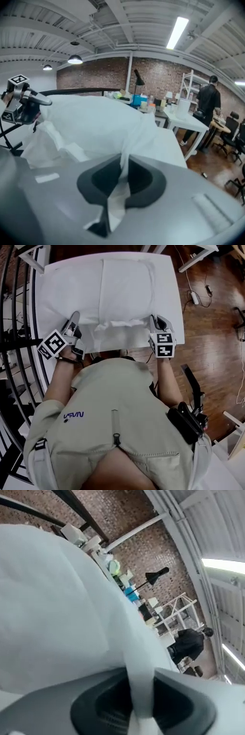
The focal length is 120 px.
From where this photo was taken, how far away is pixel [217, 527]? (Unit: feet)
5.1 feet
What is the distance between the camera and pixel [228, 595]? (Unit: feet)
7.9 feet
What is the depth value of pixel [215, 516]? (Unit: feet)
4.5 feet
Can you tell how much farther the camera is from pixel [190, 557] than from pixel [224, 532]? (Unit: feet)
4.0 feet
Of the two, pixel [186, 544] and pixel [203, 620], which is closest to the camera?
pixel [186, 544]
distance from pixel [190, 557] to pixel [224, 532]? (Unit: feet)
4.0 feet
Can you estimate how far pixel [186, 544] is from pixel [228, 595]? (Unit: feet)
6.0 feet
